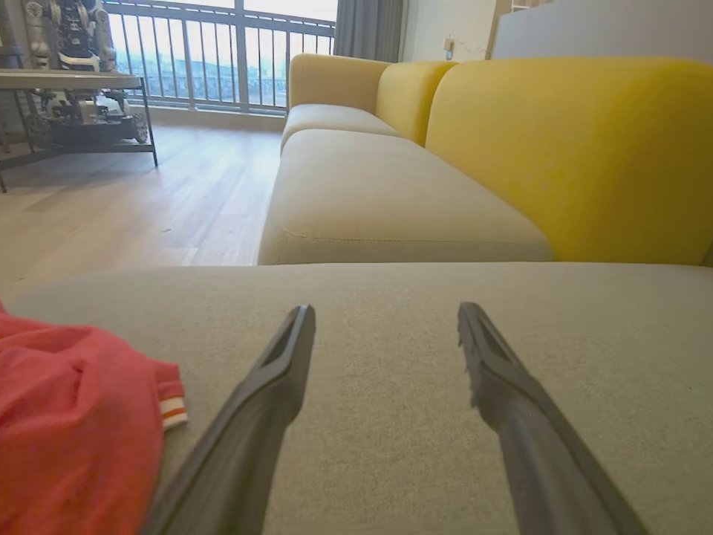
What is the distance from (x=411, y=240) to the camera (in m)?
0.64

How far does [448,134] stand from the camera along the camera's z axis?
1372mm

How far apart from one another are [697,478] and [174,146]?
3045mm

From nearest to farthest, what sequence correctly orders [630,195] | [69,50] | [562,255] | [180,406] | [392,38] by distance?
[180,406], [630,195], [562,255], [69,50], [392,38]

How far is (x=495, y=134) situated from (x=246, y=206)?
1.12 meters

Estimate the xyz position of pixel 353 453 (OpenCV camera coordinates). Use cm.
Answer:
(-0.2, 11.2, 21.3)

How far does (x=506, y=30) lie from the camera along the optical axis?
1588 mm

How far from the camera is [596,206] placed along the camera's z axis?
65.6cm

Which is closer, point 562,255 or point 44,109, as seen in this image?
point 562,255

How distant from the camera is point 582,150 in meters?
0.68

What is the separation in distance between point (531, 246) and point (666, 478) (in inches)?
21.38

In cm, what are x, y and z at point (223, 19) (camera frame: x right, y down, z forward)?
(-117.7, -221.5, 336.7)

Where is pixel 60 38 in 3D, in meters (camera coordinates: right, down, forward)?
(-1.728, -1.341, 2.204)

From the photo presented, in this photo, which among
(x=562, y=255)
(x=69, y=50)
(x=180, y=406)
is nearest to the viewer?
(x=180, y=406)

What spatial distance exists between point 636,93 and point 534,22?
104.3 cm

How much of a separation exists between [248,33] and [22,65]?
1784 mm

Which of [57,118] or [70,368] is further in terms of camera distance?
[57,118]

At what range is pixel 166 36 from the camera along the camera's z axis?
3.38 meters

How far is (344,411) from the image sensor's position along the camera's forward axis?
240 mm

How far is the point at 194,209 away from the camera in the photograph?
1.62 metres

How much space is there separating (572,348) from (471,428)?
14.2 cm

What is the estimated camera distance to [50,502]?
149 millimetres

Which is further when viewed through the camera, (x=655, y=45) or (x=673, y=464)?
(x=655, y=45)
